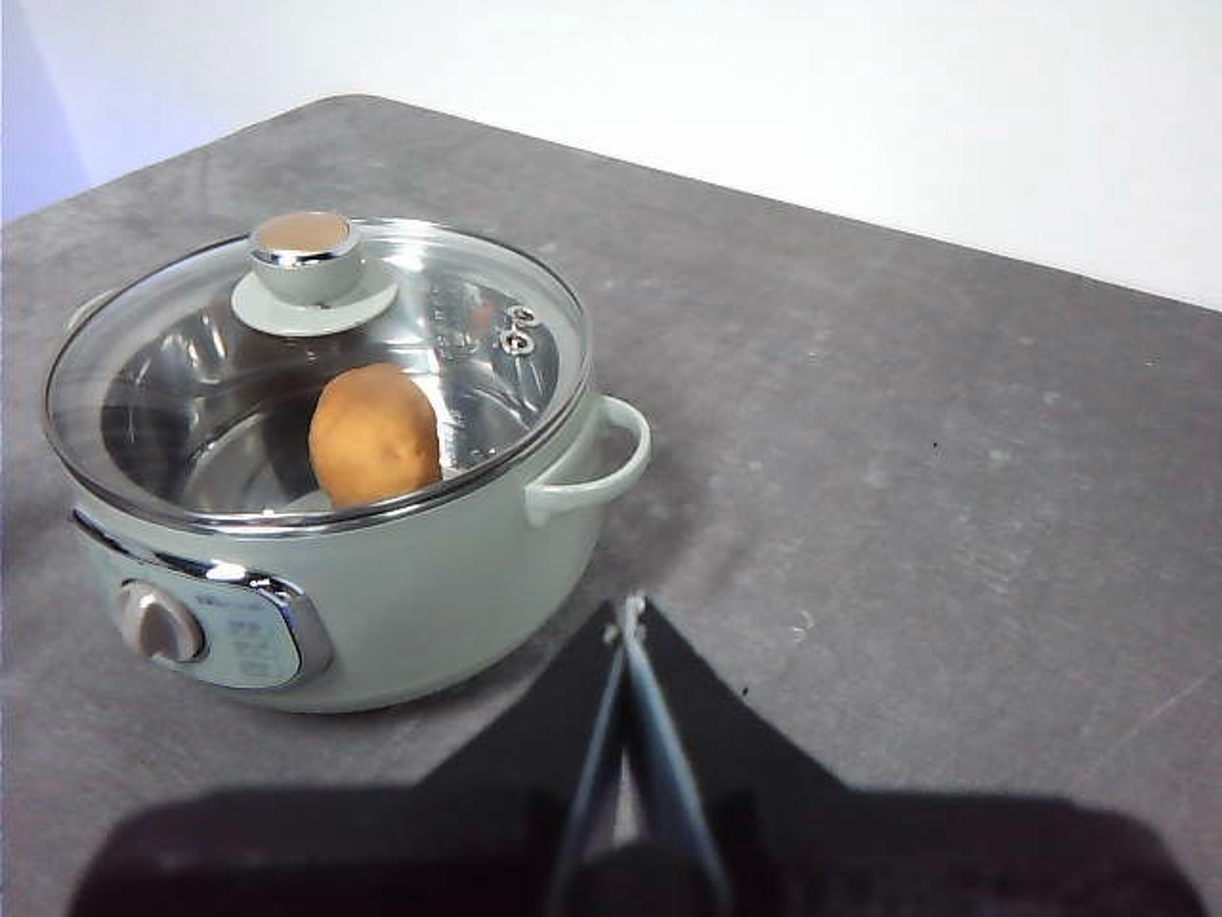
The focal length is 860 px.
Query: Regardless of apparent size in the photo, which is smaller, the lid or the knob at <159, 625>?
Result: The knob
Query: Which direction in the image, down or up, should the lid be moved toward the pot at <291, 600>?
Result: Down
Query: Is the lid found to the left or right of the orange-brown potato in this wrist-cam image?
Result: Left
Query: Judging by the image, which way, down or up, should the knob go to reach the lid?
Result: Up
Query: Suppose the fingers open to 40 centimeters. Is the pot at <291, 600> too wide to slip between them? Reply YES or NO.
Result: NO
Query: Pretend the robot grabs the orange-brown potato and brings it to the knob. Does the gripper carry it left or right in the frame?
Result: Left
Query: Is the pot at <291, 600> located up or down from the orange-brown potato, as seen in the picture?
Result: Down
